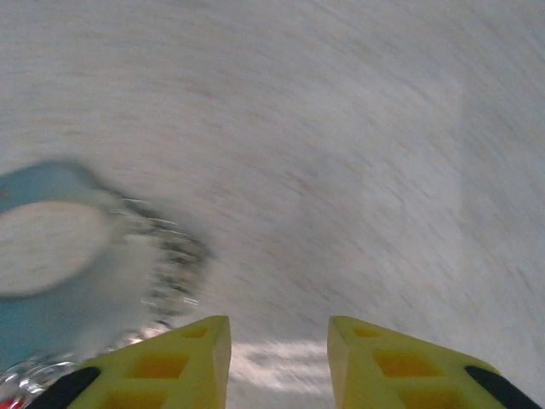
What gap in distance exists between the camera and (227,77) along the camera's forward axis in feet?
0.545

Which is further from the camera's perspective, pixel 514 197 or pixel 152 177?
pixel 152 177

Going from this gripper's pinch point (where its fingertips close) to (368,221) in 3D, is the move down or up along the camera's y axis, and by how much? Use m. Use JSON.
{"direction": "up", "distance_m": 0.028}

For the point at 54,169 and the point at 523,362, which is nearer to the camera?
the point at 523,362

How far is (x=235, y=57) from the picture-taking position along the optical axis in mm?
165

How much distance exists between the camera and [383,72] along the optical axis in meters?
0.154

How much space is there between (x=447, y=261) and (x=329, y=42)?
0.385 ft

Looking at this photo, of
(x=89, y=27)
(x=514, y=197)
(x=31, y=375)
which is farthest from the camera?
(x=31, y=375)

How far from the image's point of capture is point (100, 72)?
177mm

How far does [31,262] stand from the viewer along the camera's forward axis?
7.69 inches

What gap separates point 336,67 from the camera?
157 mm

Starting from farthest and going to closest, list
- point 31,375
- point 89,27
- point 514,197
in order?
1. point 31,375
2. point 89,27
3. point 514,197

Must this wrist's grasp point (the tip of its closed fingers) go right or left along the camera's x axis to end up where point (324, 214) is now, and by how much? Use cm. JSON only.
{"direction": "right", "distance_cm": 2.4}

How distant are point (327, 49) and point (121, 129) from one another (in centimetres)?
11.4

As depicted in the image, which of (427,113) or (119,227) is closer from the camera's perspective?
(427,113)

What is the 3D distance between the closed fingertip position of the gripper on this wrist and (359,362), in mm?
32

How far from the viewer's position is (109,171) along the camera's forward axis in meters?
0.182

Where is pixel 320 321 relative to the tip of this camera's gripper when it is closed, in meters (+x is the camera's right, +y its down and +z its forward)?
(0.022, 0.023, 0.076)

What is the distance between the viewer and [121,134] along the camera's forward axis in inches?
7.03

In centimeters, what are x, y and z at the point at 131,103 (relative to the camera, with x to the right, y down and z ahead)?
(-7.5, -5.5, 17.6)

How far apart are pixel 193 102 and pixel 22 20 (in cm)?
11.0

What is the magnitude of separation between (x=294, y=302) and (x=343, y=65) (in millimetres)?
119

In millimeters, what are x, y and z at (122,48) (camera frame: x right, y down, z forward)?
(-80, -84, 174)

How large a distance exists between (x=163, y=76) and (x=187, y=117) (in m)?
0.025

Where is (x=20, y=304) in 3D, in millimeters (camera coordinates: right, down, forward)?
(-153, 58, 199)

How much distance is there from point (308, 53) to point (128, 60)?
9.5cm

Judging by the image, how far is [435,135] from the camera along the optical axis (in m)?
0.152
